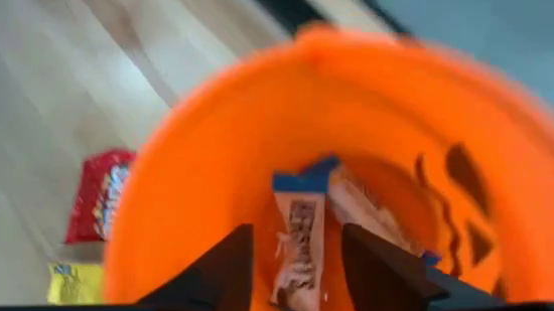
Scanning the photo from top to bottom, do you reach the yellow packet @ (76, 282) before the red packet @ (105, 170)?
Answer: No.
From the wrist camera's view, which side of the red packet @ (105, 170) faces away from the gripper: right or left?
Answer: Left.
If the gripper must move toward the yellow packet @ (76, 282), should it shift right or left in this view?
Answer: Left.
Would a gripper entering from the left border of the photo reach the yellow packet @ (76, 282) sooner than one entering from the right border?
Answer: Yes.
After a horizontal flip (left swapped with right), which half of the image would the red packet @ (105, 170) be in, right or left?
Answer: Right.
